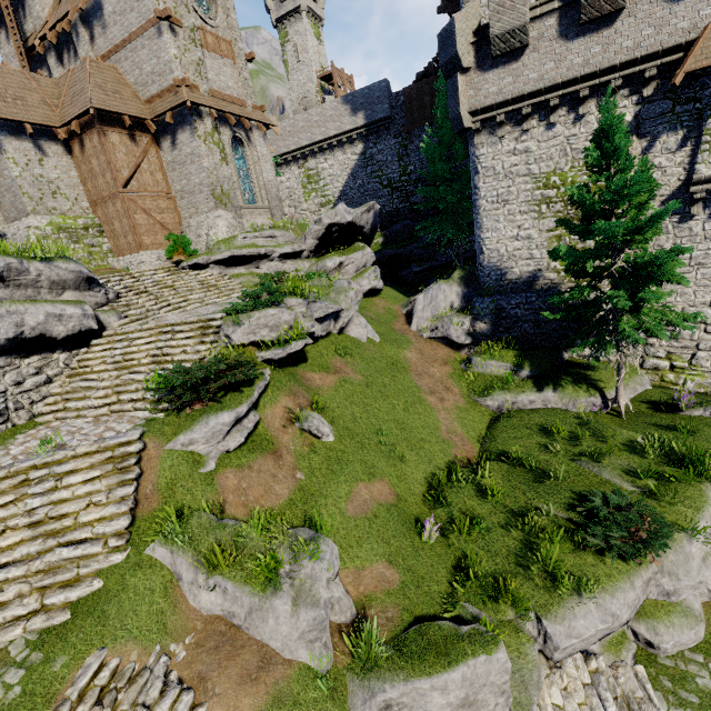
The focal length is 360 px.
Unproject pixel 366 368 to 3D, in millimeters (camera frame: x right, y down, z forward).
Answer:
(440, 533, 14820)

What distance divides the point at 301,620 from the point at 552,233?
17128 millimetres

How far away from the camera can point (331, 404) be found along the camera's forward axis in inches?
480

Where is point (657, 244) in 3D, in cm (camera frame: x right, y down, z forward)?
(1234, -452, 1455)

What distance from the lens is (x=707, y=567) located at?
900 cm

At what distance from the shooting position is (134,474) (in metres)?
7.83

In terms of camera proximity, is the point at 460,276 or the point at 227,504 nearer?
the point at 227,504

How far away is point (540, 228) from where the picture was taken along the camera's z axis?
16.1 metres

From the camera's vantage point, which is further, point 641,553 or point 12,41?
point 12,41

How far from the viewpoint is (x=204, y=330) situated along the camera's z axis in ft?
37.3

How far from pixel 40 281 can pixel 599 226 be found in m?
17.7

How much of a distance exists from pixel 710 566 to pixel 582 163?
14.4 m

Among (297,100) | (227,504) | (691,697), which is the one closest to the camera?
(227,504)

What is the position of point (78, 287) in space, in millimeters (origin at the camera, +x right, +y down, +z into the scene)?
(-9825, -2422, 12602)

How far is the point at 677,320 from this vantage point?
11398 millimetres

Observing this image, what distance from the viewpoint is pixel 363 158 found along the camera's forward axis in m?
31.2

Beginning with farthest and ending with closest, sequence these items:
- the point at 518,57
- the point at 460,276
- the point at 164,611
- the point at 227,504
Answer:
1. the point at 460,276
2. the point at 518,57
3. the point at 227,504
4. the point at 164,611

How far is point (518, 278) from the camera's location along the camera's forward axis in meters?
17.2

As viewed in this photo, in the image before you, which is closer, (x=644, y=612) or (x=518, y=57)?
(x=644, y=612)

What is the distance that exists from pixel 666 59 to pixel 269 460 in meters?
18.9

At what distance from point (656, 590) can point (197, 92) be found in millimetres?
26879

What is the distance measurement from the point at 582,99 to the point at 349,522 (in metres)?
17.6

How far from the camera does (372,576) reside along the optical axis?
8.29 meters
